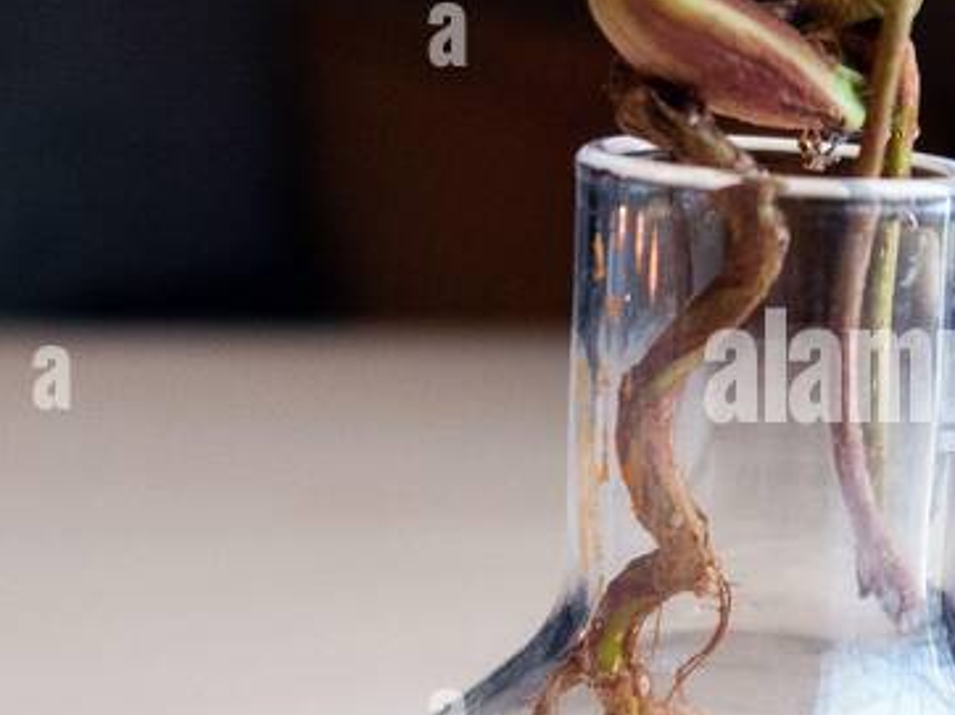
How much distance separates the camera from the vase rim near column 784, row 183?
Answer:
30.2 cm
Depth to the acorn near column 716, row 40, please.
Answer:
29.8 cm
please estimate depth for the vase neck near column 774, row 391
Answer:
31.4 cm
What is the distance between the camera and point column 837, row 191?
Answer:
30.3 cm
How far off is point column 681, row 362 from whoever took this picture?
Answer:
30.9 cm
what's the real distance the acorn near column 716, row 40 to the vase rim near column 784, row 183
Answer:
1.1 cm
